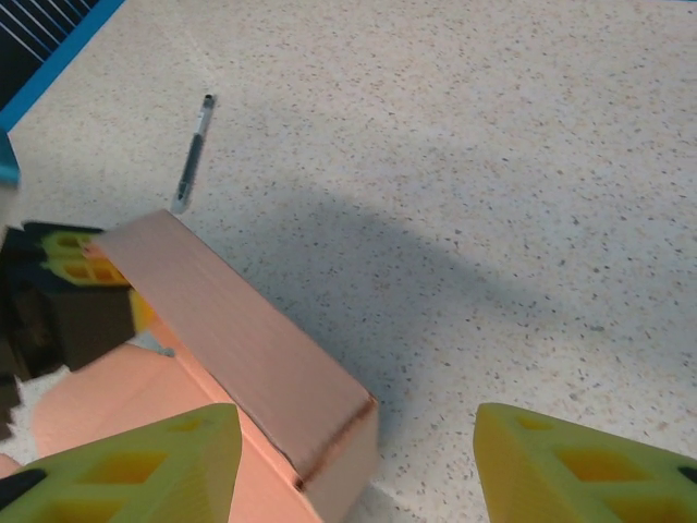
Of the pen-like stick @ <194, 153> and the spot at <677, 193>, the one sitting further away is the pen-like stick @ <194, 153>.
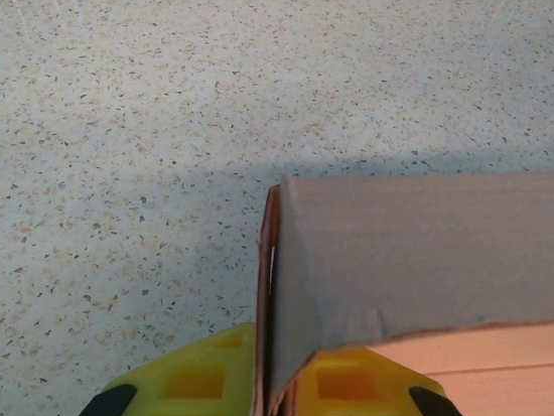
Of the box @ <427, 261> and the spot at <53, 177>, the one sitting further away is the spot at <53, 177>.
